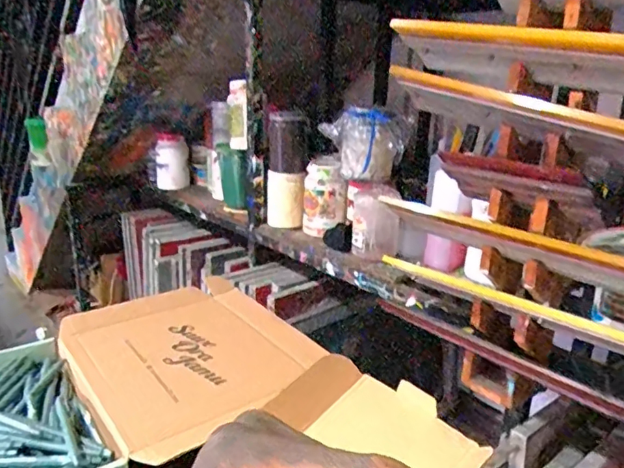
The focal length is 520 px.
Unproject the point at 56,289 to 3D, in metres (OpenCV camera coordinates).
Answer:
(-0.993, 0.216, 2.024)

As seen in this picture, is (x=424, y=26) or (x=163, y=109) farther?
(x=163, y=109)

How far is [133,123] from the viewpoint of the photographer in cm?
135.8

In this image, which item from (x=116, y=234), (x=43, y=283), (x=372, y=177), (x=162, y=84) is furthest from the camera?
(x=43, y=283)

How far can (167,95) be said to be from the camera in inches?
52.54

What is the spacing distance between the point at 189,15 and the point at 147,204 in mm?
679

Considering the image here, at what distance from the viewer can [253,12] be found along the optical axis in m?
1.038

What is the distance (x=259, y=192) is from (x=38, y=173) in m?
0.939

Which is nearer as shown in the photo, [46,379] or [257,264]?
[46,379]

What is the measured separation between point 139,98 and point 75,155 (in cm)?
30.9

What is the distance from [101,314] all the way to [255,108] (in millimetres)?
551

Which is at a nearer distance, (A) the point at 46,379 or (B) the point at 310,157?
(A) the point at 46,379

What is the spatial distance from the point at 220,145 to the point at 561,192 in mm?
880

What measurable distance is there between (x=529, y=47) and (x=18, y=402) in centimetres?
73.8

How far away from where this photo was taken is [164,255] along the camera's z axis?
1370 millimetres

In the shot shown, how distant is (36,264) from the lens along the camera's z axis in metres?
1.956

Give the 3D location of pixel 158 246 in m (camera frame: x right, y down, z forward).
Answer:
(-0.408, 0.032, 1.386)

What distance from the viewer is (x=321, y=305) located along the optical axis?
1.172m

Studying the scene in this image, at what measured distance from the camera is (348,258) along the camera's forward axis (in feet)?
3.350

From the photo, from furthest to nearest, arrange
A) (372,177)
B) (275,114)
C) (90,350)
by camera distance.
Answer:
1. (275,114)
2. (372,177)
3. (90,350)

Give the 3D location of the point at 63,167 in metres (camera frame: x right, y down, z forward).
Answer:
(-0.707, -0.189, 1.479)

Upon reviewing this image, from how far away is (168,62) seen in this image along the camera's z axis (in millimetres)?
1230

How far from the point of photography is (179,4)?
1.110 m
